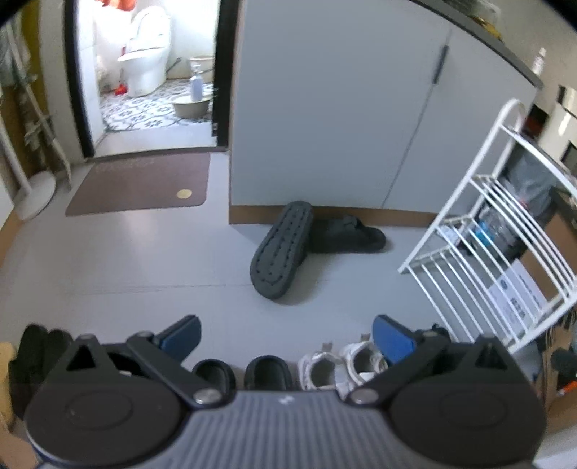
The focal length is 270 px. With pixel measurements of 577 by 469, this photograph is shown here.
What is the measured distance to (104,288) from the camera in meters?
0.595

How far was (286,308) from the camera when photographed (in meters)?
0.653

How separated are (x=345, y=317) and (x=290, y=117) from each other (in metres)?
0.507

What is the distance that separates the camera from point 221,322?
0.602 metres

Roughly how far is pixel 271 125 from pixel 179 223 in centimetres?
42.4

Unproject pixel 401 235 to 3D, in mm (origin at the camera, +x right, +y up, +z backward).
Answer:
(424, 70, -909)

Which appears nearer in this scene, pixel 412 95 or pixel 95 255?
pixel 412 95

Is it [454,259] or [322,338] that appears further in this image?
[454,259]

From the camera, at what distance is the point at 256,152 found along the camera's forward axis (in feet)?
2.023

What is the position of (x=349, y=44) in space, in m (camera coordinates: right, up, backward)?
(0.136, 0.441, -0.420)

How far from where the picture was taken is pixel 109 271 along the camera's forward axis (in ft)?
2.069

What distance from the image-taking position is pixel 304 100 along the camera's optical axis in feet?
1.718

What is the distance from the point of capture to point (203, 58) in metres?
1.816

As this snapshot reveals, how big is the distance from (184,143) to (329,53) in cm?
85.3

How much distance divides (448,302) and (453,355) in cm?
77.7

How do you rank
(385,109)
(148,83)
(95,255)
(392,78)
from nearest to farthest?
1. (392,78)
2. (385,109)
3. (95,255)
4. (148,83)

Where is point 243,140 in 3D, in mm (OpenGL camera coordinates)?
(-98, 269, -585)

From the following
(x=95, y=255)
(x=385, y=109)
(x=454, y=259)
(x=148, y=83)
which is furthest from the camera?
(x=148, y=83)

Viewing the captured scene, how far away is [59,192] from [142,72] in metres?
1.441

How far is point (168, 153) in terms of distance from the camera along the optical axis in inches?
40.94

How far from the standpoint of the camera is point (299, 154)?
638 mm

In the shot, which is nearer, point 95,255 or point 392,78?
point 392,78

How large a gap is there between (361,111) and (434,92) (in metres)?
0.215
